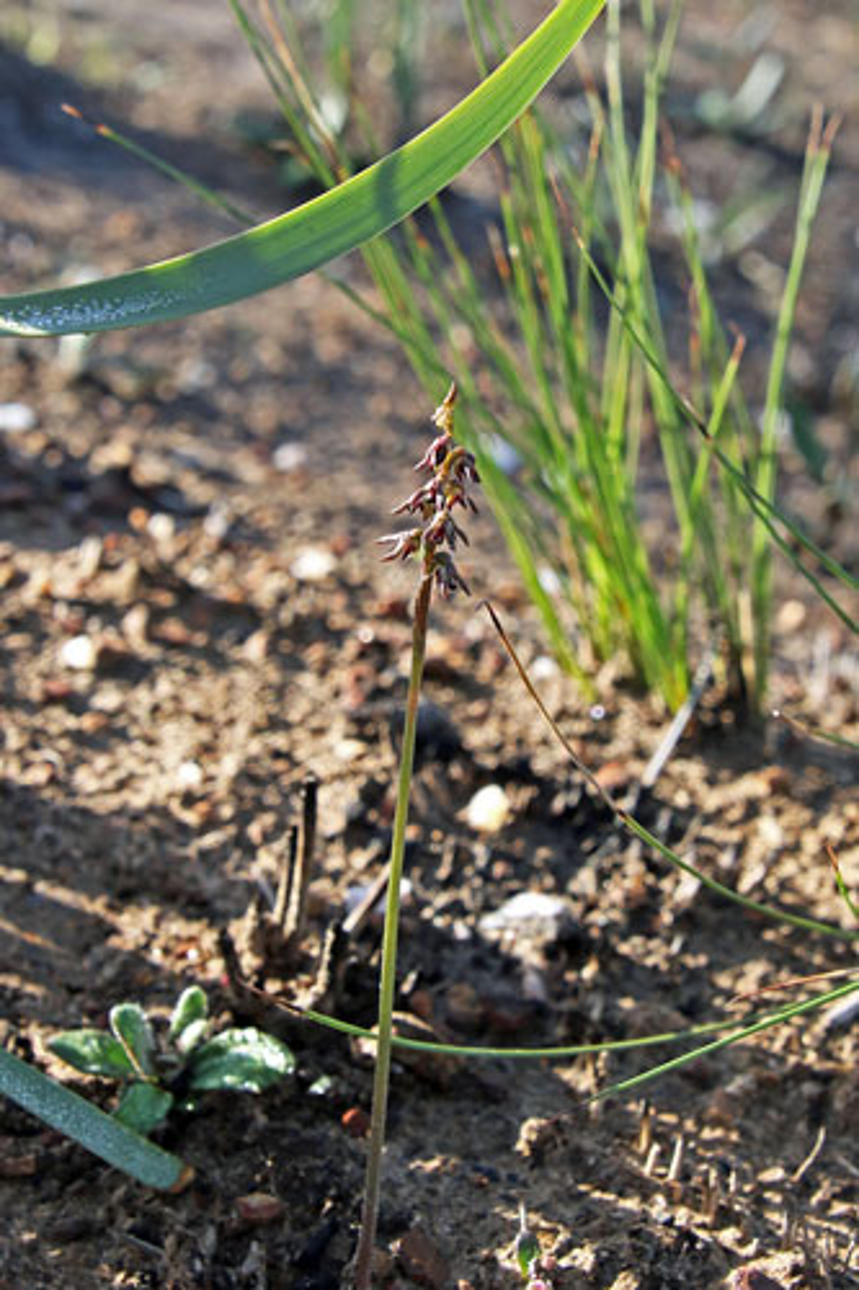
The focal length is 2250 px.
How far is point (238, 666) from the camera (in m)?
0.36
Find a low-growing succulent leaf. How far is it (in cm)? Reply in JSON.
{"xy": [241, 1061], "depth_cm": 27.3}
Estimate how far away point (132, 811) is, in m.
0.33
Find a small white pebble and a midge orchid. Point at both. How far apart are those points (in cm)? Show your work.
Small white pebble: at (530, 914), depth ≈ 31.3 cm
Midge orchid: at (439, 504), depth ≈ 22.1 cm
Offset in the image plane ≈ 5.3 cm
Depth offset = 31.3 − 22.1 = 9.2 cm
Straight-line distance = √(offset in the image plane² + depth offset²) = √(5.3² + 9.2²) = 10.6 cm
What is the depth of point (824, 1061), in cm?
29.7
